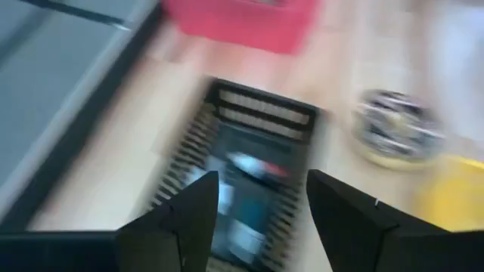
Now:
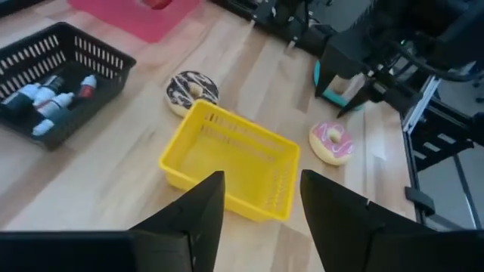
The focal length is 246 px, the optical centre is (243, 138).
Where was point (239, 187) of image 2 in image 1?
out of view
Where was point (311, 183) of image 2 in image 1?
on the gripper
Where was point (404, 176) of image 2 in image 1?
out of view
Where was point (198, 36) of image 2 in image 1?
[341, 22]
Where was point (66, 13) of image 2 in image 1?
[183, 49]
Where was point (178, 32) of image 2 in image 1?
[316, 25]
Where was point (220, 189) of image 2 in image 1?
on the gripper
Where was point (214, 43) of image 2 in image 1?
[365, 25]
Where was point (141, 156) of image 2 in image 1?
hidden
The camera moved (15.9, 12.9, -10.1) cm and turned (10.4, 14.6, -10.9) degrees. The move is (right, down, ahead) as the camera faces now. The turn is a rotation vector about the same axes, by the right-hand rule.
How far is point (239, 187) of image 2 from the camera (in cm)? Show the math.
In image 1: out of view, so can't triangulate
Estimated depth ≈ 33.4 cm
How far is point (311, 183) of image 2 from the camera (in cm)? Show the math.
In image 1: it moves with the camera, so can't triangulate
Estimated depth ≈ 9.3 cm
